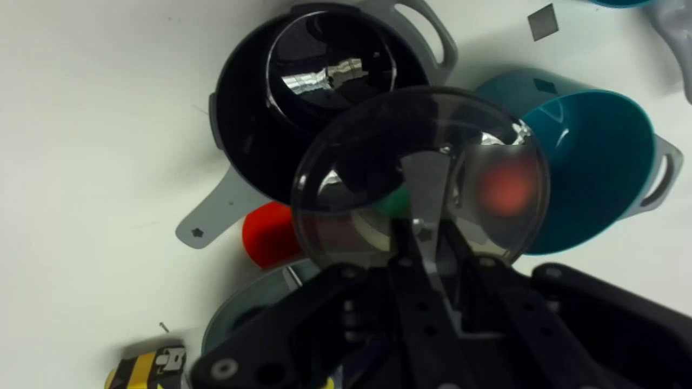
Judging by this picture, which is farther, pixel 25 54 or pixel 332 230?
pixel 25 54

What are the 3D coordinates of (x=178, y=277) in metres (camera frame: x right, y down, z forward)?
(-0.150, 0.072, 0.350)

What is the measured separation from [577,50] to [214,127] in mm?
258

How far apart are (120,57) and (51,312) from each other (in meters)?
0.247

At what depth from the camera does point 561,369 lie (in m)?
0.076

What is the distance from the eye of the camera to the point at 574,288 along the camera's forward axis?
11.2 cm

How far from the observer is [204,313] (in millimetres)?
371

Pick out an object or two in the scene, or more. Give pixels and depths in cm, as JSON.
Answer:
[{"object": "lid", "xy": [424, 184], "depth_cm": 16.0}, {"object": "black pot", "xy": [251, 121], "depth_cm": 24.7}, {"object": "blue pot", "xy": [605, 162], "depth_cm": 28.2}]

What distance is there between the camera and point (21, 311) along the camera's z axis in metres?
0.351

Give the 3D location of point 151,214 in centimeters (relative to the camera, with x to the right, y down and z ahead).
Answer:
(-15.7, 1.5, 31.6)

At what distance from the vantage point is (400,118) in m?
0.152

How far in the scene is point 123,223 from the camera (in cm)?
31.8

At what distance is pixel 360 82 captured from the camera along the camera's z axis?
277 mm

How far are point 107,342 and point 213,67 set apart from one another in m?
0.288

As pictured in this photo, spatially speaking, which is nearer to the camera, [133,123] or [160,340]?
[133,123]

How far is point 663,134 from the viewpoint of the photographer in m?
0.330

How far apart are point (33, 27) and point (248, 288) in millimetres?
229
